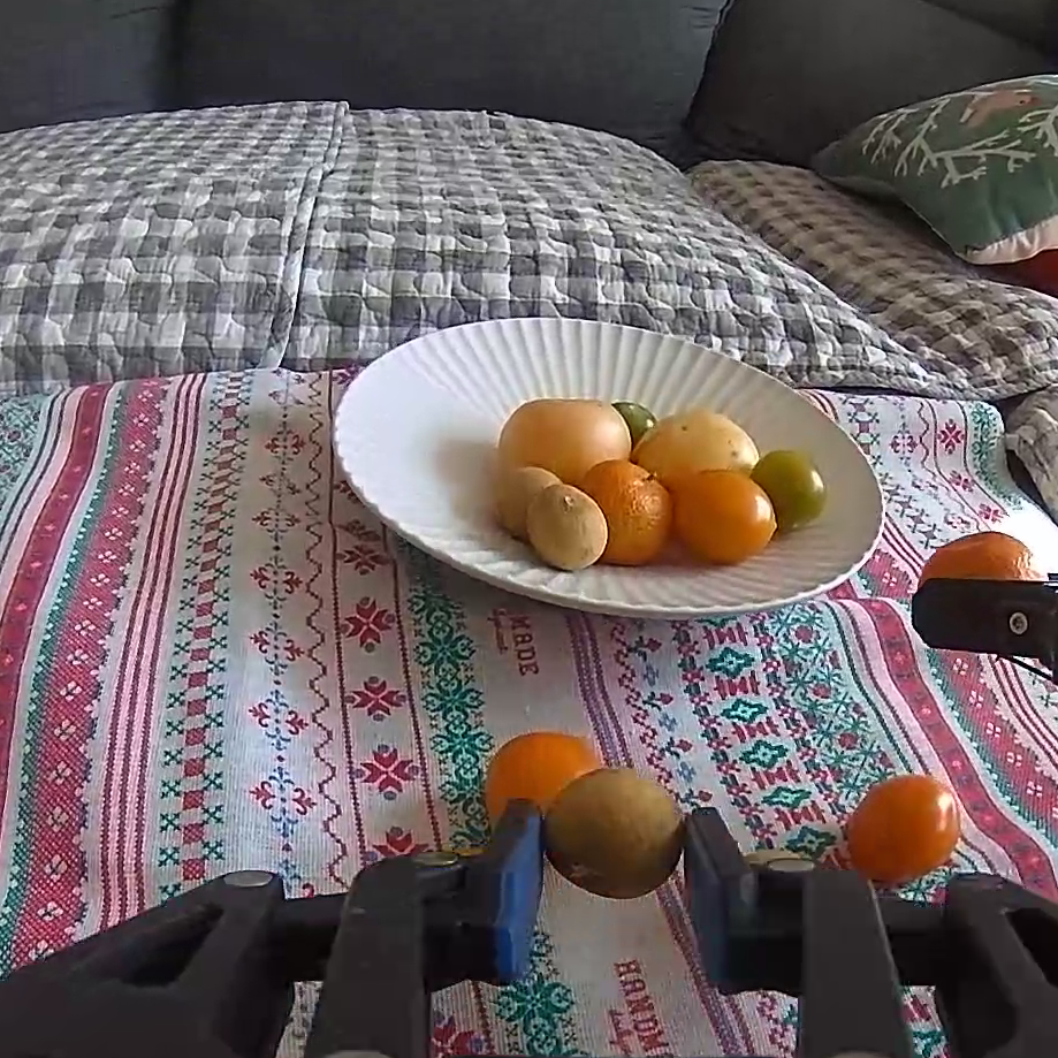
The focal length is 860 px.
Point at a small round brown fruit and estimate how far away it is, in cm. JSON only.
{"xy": [614, 838], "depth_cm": 14.4}
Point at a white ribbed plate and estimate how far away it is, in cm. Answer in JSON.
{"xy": [421, 418], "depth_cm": 33.2}
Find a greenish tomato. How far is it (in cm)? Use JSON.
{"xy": [786, 474], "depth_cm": 30.9}
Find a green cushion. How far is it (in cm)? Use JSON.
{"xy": [1017, 168], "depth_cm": 51.1}
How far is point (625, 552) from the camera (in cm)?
29.8
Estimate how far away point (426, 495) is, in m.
0.30
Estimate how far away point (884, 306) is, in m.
0.55
